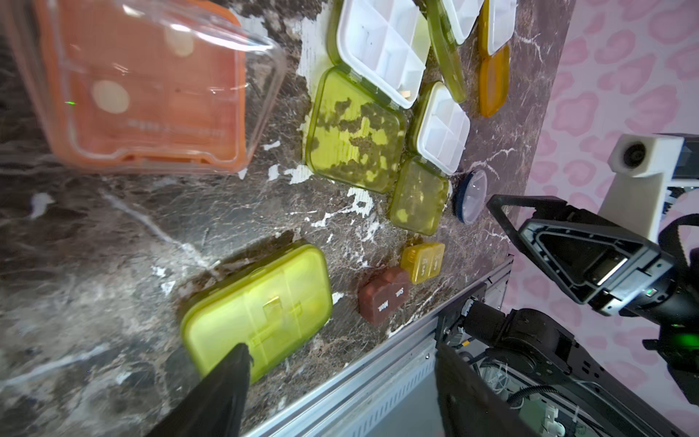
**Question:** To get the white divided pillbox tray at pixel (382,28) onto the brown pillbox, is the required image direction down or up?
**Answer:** down

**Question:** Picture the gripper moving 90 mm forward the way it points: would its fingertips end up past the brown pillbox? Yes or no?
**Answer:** No

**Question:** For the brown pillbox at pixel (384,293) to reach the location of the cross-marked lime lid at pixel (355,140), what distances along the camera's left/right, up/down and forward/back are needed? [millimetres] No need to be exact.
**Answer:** 32 to the left, then 130 up, then 45 back

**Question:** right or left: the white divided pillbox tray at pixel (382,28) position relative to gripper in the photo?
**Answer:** right

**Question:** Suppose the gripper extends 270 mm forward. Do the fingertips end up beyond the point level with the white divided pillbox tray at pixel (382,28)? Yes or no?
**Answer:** Yes

